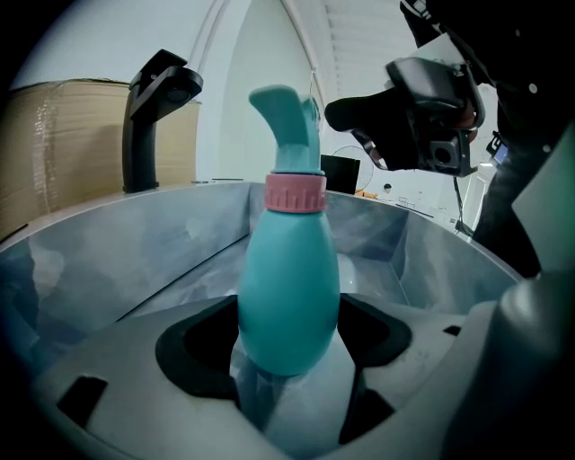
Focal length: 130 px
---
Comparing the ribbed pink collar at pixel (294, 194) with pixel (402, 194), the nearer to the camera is the ribbed pink collar at pixel (294, 194).
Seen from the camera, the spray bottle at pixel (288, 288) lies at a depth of 54 millimeters.
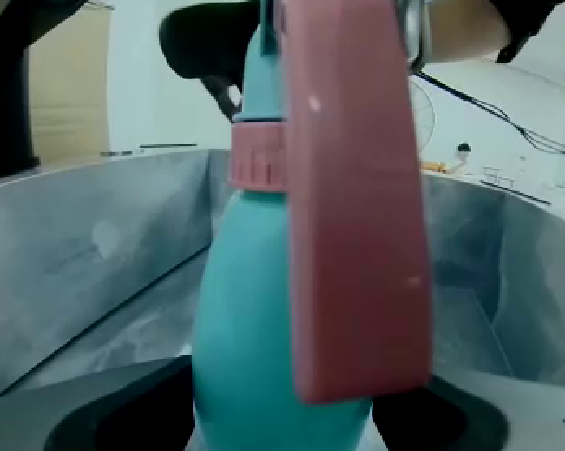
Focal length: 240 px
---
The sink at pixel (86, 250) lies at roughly 164 millimeters from the camera.
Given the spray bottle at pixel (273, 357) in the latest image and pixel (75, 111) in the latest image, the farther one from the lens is pixel (75, 111) in the latest image.
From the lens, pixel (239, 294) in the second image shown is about 56 millimeters away.
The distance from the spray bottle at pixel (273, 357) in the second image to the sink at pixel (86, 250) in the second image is 190 millimeters.
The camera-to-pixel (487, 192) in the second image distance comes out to 213 millimeters.
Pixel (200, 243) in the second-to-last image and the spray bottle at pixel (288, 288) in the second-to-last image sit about 211 millimeters from each other.
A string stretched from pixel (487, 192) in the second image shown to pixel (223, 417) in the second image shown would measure 294 millimeters.
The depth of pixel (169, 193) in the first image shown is 140 millimeters.
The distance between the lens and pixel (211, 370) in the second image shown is 61 millimeters.
